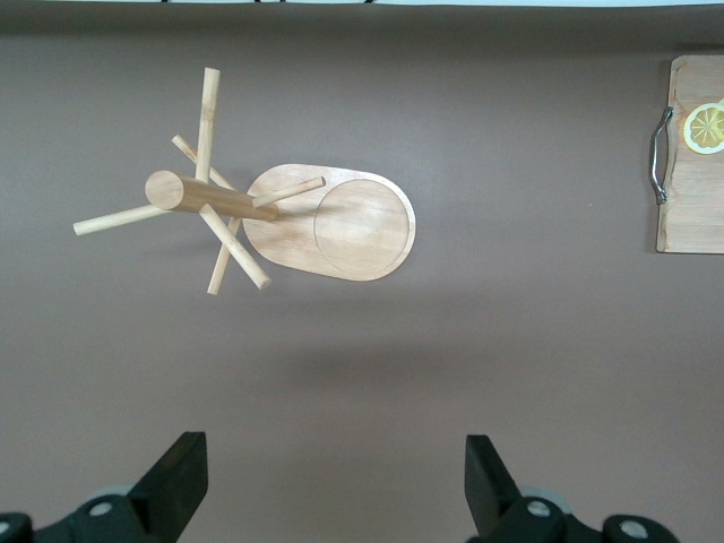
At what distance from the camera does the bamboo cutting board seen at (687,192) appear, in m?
About 0.531 metres
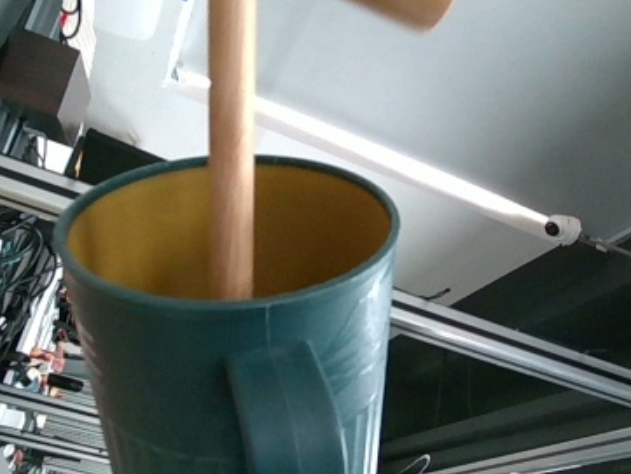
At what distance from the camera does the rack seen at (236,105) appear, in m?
About 0.145 metres
